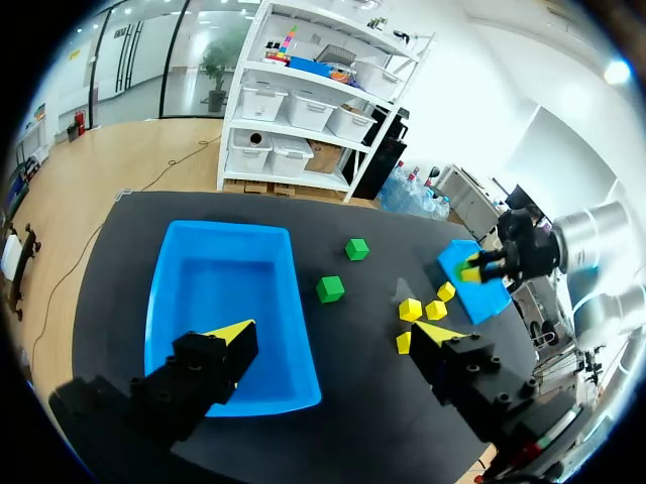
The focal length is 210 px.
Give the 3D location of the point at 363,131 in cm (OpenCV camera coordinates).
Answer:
(23.5, -87.5, 143.6)

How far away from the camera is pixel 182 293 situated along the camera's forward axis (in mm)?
234

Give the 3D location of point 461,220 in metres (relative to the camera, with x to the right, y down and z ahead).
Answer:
(1.916, -0.393, 2.734)

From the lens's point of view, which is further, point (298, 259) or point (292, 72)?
point (292, 72)

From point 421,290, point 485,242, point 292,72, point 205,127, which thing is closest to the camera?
point 421,290

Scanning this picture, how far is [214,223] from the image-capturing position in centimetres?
25.5

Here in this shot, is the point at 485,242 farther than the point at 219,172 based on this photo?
Yes

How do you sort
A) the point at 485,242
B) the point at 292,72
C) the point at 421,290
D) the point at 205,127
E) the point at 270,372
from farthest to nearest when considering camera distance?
the point at 205,127
the point at 485,242
the point at 292,72
the point at 421,290
the point at 270,372

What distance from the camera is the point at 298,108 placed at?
45.91 inches

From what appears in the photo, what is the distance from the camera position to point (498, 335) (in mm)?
436

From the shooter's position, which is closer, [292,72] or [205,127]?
[292,72]

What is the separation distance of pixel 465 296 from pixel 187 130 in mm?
2846

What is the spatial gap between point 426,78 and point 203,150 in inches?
92.11

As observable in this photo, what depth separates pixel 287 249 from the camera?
272 millimetres

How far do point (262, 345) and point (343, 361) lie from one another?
0.11 meters

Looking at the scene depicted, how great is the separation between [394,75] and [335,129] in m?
0.62

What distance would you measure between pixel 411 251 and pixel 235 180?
4.823 feet

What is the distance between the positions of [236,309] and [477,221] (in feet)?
10.42

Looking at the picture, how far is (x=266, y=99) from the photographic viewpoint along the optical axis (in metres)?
1.06

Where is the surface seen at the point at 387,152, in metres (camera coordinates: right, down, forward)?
(0.483, -0.841, 1.727)

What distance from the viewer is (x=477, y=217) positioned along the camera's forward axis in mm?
2503

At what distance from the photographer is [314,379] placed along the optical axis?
0.18 meters

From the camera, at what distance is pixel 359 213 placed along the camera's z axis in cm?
53.2
